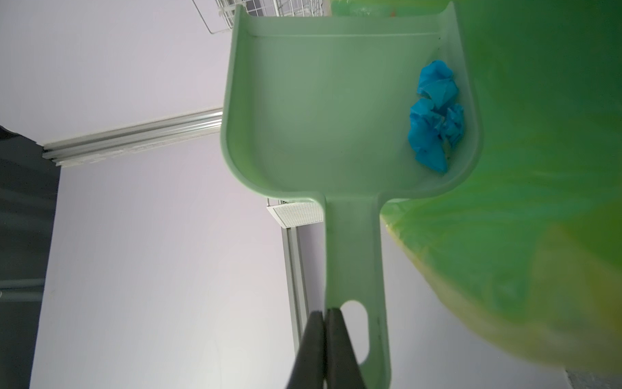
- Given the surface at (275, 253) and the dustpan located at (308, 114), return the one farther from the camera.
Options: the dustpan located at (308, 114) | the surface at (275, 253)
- the surface at (275, 253)
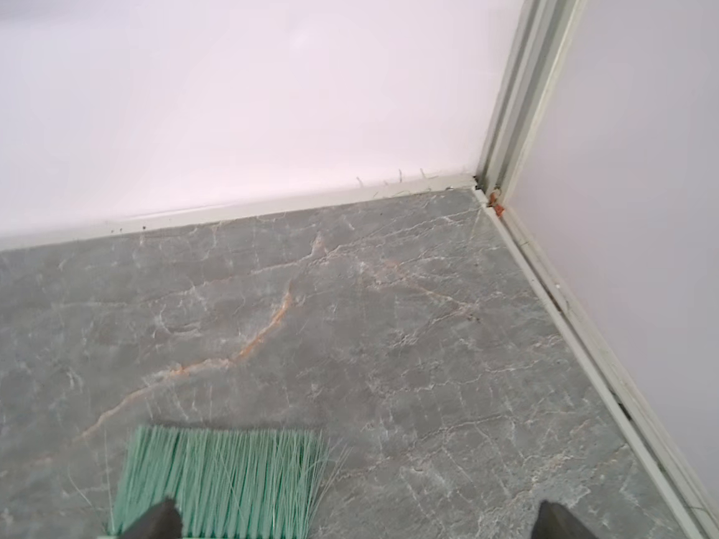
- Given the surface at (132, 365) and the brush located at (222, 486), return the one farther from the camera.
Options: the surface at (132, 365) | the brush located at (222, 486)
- the surface at (132, 365)
